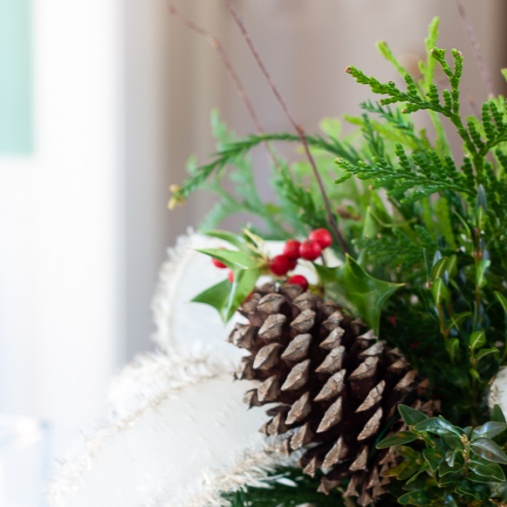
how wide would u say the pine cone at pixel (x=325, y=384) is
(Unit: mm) roughly 62 millimetres
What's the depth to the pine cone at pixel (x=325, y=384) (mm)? Looks like 408 millimetres.
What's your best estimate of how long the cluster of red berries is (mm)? Estimated 50 millimetres.
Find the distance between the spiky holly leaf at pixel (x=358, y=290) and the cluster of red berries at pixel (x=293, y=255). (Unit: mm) That's roughly 48 millimetres.
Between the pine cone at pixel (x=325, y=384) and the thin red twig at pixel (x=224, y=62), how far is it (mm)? Around 173 millimetres, point to point.
